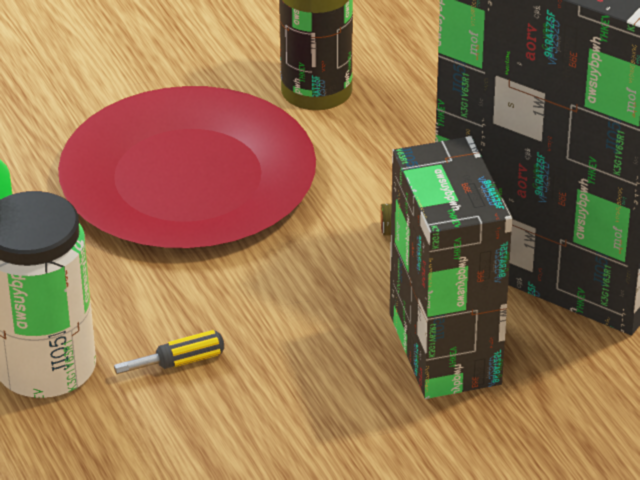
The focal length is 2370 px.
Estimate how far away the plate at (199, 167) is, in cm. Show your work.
Real size ≈ 21.4 cm
Endpoints: (58, 167), (315, 167)
Size in pixels = 315 − 58 = 257 px
Distance from the camera = focal length × real size ÷ size in pixels = 2370 × 21.4 ÷ 257 = 197.3 cm
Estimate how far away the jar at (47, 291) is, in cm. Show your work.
Real size ≈ 15.8 cm
Endpoints: (47, 396), (48, 192)
Size in pixels = √((48 − 47)² + (396 − 192)²) = 204 px
Distance from the camera = focal length × real size ÷ size in pixels = 2370 × 15.8 ÷ 204 = 183.6 cm
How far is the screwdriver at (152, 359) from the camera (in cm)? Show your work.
Real size ≈ 8.6 cm
Endpoints: (114, 370), (223, 340)
Size in pixels = √((223 − 114)² + (370 − 340)²) = 113 px
Distance from the camera = focal length × real size ÷ size in pixels = 2370 × 8.6 ÷ 113 = 180.4 cm
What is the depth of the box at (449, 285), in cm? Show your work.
Real size ≈ 19.3 cm
Endpoints: (448, 394), (452, 139)
Size in pixels = √((452 − 448)² + (394 − 139)²) = 255 px
Distance from the camera = focal length × real size ÷ size in pixels = 2370 × 19.3 ÷ 255 = 179.4 cm
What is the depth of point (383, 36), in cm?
213.8
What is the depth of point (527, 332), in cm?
184.0
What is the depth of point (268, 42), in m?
2.132
